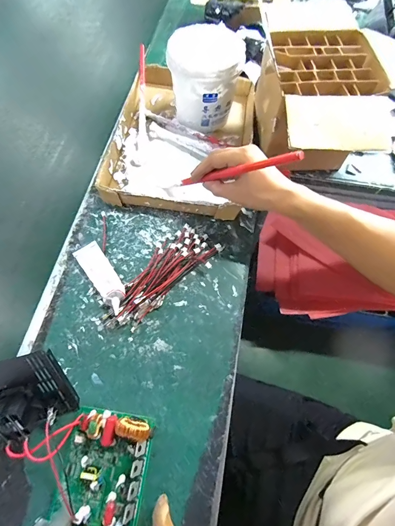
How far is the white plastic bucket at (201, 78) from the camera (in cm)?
49.7
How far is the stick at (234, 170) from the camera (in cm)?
35.2
